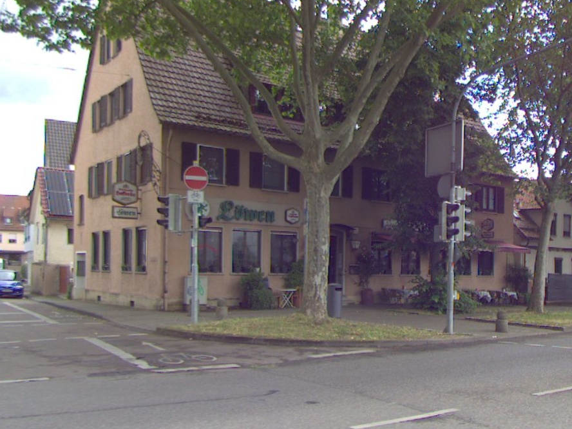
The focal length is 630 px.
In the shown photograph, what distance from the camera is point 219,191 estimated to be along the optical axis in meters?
24.7

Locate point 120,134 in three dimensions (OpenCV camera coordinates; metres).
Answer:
(-6.49, -3.01, 27.21)

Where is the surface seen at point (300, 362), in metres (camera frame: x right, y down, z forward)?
(0.25, 2.38, 10.50)

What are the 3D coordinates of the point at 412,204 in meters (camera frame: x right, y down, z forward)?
(4.74, -0.37, 23.40)

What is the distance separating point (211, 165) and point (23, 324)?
941cm

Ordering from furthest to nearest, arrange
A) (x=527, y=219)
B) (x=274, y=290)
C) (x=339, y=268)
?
(x=527, y=219) → (x=339, y=268) → (x=274, y=290)

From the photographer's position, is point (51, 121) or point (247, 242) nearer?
point (247, 242)

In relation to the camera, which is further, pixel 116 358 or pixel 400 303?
pixel 400 303

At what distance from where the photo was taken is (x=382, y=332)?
1429 cm

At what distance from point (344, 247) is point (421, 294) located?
15.4ft

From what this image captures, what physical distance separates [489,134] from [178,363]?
16.2m

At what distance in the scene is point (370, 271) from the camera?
2818cm

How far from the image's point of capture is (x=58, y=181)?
40.4 metres

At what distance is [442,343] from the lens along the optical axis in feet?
42.3

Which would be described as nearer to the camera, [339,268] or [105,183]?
[339,268]

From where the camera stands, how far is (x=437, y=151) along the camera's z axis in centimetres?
1648

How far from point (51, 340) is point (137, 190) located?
11.7 m

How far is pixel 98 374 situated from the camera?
31.4 ft

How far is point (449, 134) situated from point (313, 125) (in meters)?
3.42

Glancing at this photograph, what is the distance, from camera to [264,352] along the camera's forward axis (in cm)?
1202

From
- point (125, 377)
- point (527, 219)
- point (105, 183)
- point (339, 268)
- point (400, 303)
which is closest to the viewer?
point (125, 377)

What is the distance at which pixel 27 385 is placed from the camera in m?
8.78

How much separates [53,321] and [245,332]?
6.64m
